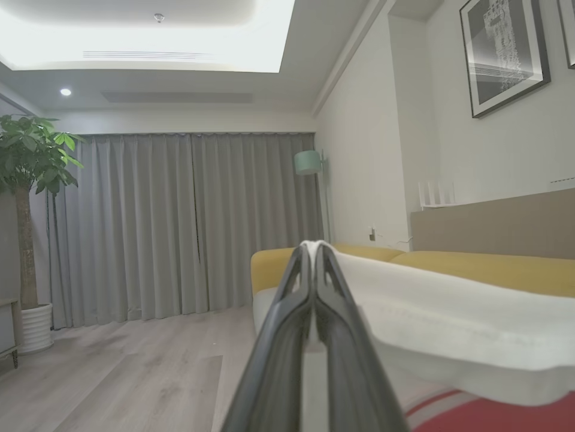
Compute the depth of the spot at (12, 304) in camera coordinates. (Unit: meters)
2.102 m
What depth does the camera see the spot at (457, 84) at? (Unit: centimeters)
162.4 cm
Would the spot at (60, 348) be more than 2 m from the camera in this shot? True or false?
true
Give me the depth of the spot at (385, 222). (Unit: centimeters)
201.2 cm
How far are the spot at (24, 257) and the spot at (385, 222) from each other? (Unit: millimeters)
2896 mm
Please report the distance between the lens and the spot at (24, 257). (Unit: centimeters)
247.2 cm
